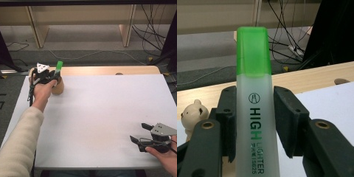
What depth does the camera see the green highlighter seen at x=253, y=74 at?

~0.096 metres

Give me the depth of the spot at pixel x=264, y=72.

~0.097 metres

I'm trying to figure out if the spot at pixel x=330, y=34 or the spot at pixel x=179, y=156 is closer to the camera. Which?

The spot at pixel x=179, y=156

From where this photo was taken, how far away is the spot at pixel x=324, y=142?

~0.062 metres

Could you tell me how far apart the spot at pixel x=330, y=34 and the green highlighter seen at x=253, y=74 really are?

~1.407 metres

